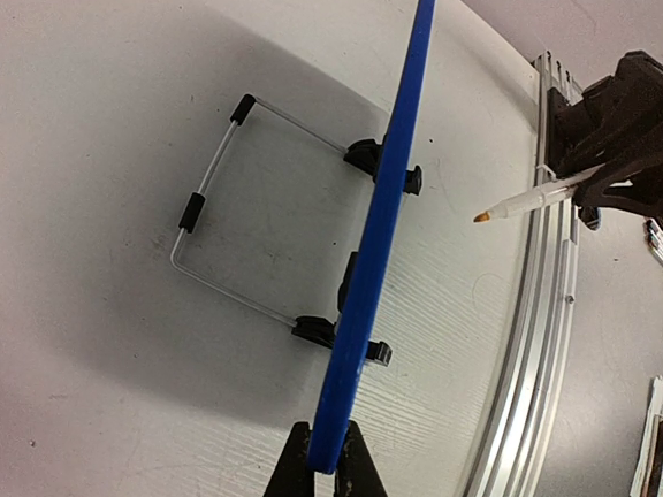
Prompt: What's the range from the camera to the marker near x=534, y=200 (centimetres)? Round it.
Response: Along the camera's viewing axis, the marker near x=534, y=200 is 16 cm out.

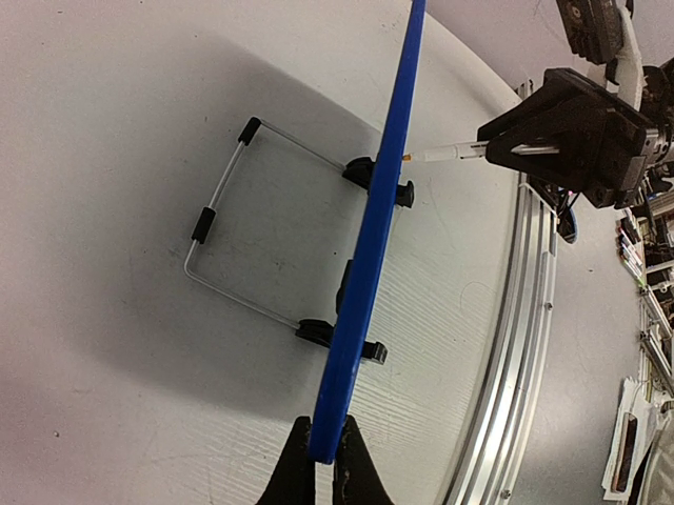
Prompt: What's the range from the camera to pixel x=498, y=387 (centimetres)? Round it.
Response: Along the camera's viewing axis, pixel x=498, y=387 is 33 cm out.

